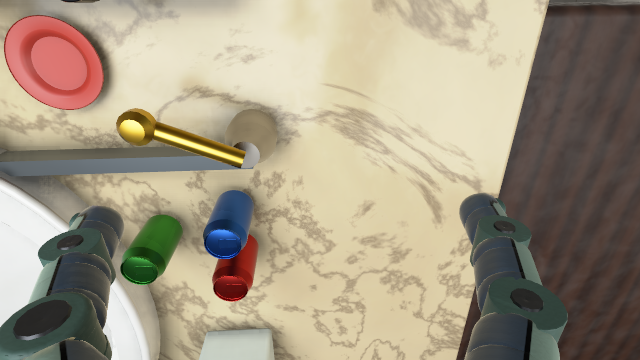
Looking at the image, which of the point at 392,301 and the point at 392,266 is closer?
the point at 392,266

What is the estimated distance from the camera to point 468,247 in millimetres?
626

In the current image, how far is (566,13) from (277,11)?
1.404 feet

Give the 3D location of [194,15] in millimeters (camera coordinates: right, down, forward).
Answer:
(-158, -207, 433)

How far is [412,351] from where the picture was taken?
0.750m

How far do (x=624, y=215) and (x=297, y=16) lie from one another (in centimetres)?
73.6

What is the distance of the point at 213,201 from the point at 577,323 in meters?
0.891

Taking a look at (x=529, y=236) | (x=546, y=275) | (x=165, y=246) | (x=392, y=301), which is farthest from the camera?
(x=546, y=275)

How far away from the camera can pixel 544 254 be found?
721 millimetres

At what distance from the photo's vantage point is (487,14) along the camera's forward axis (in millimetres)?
449

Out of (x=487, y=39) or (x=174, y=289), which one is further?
(x=174, y=289)

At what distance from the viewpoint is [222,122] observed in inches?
19.57

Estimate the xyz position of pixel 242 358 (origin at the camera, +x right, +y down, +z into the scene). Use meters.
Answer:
(-0.142, 0.327, 0.629)

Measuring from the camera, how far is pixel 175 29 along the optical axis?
439 millimetres

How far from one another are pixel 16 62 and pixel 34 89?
3.5 centimetres

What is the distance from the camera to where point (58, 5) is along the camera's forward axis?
0.420m

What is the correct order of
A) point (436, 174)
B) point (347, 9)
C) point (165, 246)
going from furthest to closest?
point (436, 174) → point (165, 246) → point (347, 9)

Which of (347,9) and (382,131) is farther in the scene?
(382,131)

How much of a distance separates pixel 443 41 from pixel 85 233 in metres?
0.485

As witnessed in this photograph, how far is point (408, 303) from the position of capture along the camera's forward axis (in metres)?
0.683

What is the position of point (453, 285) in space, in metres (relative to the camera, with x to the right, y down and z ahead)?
(0.259, 0.204, 0.667)

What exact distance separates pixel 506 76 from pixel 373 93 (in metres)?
0.190

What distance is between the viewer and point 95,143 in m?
0.502
